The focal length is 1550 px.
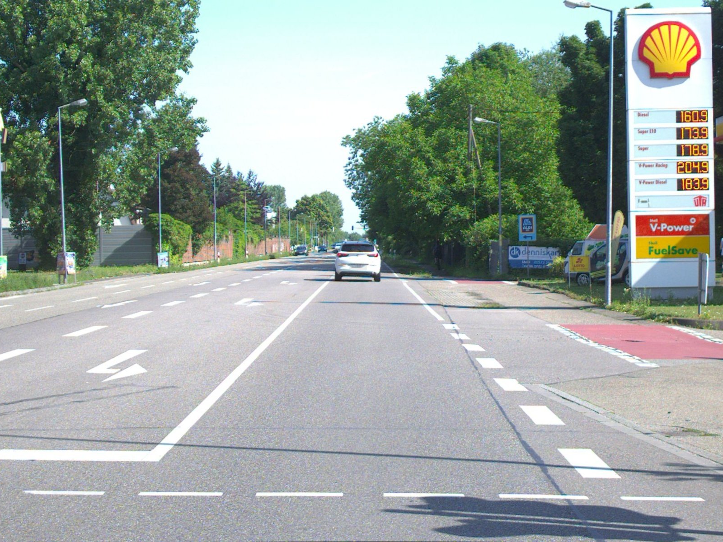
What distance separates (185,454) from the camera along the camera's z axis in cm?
1100

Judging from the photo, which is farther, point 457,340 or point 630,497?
point 457,340

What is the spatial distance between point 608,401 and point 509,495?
18.9 ft

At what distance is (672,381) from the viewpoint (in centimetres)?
1711

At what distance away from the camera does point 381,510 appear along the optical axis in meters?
8.76

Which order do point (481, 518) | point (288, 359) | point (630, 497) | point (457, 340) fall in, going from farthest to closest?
point (457, 340) → point (288, 359) → point (630, 497) → point (481, 518)

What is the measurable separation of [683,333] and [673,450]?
1580 centimetres

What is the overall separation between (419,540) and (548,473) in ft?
8.50

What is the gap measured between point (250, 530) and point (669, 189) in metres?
30.1

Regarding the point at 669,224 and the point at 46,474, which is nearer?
the point at 46,474

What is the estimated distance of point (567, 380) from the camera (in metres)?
17.3

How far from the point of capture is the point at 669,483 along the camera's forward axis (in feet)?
32.6

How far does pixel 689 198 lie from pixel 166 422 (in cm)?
2587

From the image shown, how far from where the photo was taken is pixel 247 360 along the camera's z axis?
63.7 feet

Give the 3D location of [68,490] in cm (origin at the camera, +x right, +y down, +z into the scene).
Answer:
(-180, 134, 952)

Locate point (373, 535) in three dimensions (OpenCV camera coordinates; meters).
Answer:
(0.06, 1.37, 8.05)

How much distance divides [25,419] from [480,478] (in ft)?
15.5

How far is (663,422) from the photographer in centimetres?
1328

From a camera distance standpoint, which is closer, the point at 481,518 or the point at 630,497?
the point at 481,518

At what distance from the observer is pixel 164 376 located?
17148 millimetres

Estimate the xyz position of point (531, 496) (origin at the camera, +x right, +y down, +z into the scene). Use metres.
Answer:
(1.03, 1.36, 9.38)

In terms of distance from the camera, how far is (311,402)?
14.6 m

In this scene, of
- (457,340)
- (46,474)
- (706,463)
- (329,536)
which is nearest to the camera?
(329,536)
